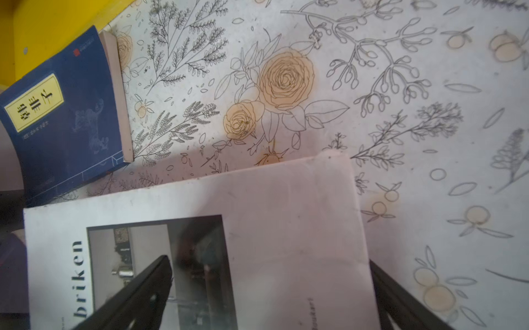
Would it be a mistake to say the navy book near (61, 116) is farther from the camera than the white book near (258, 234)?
No
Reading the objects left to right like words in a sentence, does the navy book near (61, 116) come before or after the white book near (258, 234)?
Before
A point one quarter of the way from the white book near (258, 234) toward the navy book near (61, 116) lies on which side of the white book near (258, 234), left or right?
Left
